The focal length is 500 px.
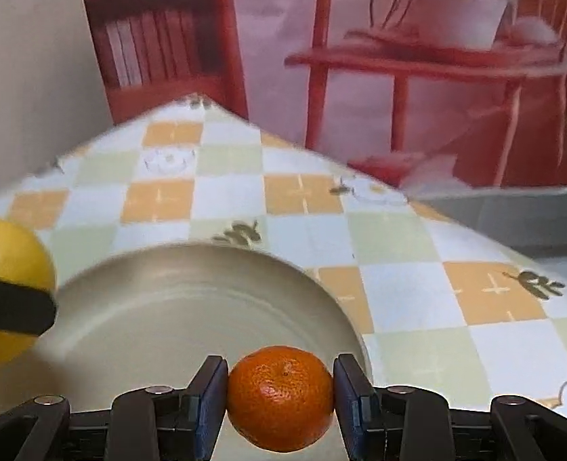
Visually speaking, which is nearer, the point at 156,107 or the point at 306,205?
the point at 306,205

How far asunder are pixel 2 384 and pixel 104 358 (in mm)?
61

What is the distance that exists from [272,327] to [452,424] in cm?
19.0

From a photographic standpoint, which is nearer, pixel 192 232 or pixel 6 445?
pixel 6 445

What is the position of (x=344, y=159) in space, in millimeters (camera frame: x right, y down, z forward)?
(98, -115, 810)

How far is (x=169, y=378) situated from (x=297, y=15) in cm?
55.7

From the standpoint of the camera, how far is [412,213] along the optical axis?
1.193ft

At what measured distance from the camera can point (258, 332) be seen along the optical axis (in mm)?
271

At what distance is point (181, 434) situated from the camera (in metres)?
0.093

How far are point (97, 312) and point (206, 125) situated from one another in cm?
25.4

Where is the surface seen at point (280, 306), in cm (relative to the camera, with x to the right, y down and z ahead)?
(-0.2, 4.2, 27.7)

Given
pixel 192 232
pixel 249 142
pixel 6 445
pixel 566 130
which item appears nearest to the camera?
pixel 6 445

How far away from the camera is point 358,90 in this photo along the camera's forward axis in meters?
0.735

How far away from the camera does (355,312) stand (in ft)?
0.951

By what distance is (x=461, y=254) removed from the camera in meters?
0.325

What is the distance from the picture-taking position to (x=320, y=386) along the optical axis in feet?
0.448

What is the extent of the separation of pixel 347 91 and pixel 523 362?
56.2 cm

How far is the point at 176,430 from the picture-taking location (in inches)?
3.68

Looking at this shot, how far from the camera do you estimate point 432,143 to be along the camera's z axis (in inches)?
30.95

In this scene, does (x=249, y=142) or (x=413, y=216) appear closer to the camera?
(x=413, y=216)

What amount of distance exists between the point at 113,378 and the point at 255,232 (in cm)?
14.4

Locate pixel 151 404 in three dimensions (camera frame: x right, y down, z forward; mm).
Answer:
(-26, 33, 92)

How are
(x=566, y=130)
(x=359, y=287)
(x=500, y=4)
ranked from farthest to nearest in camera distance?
(x=566, y=130), (x=500, y=4), (x=359, y=287)
